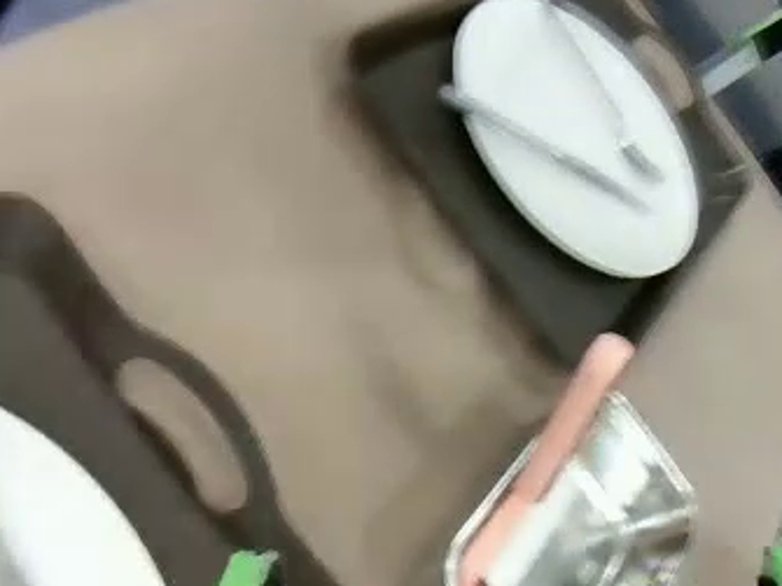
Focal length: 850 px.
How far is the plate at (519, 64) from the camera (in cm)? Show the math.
Real size ≈ 25.2 cm
Edge pixels: (480, 2), (669, 266)
Size in the image = √((669 - 480)² + (266 - 2)²) = 325 px
Distance from the camera = focal length · real size / size in the image = 850 · 25.2 / 325 = 65.9 cm
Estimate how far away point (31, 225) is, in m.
0.34
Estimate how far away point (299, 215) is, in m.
0.47
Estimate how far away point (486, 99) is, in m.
0.59
